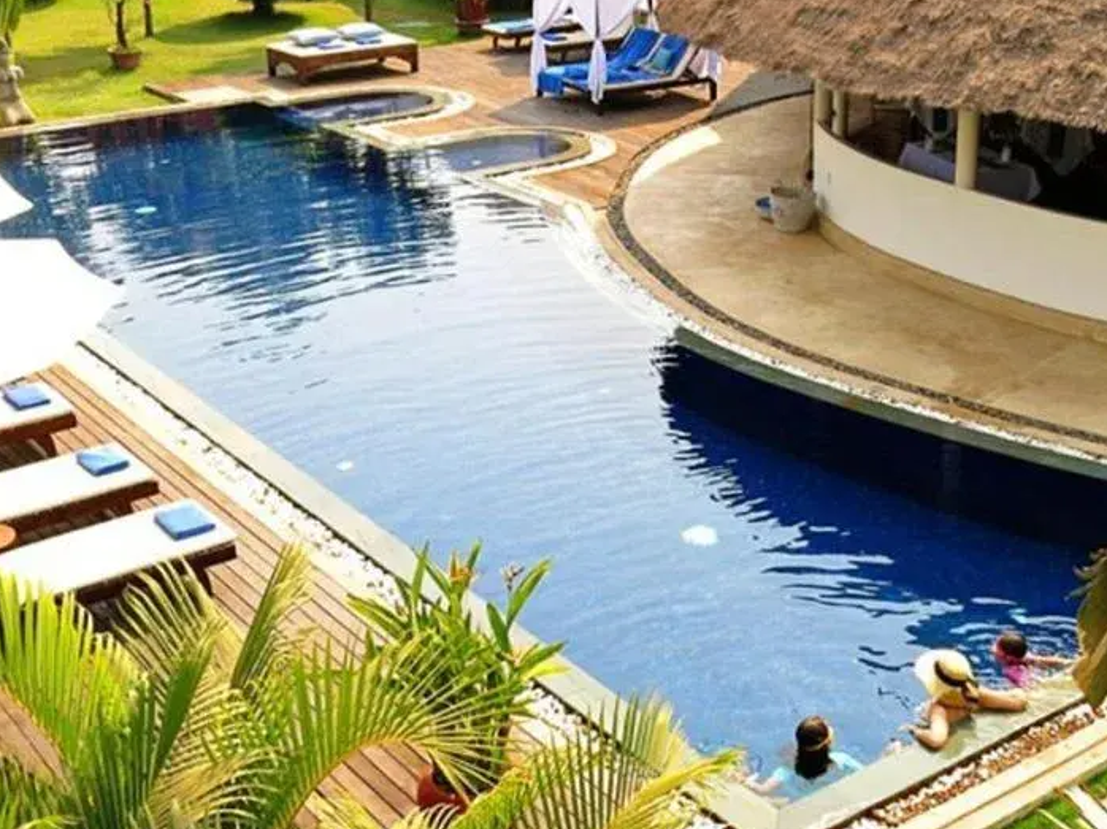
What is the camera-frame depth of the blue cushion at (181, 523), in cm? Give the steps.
Edge pixels: (154, 520), (215, 521)
Real size across the view ≈ 35.9 cm
Size in the image = √((215 - 154)² + (521 - 520)²) = 61 px
Focal length ≈ 1560 px
Distance from the camera = focal length × real size / size in the image = 1560 × 35.9 / 61 = 918.1 cm
